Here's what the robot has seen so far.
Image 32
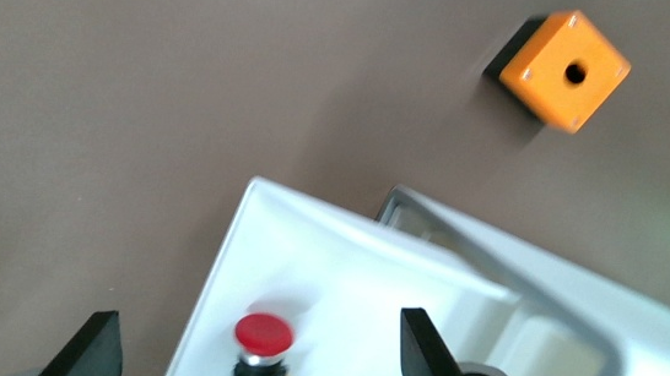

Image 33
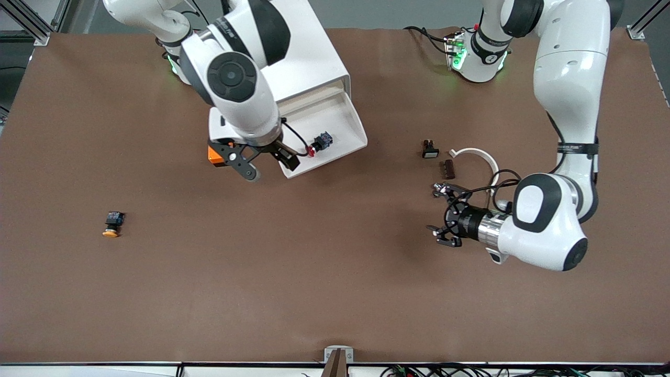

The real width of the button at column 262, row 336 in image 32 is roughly 1.5 inches.
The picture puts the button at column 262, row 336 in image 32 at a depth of 11.7 inches.
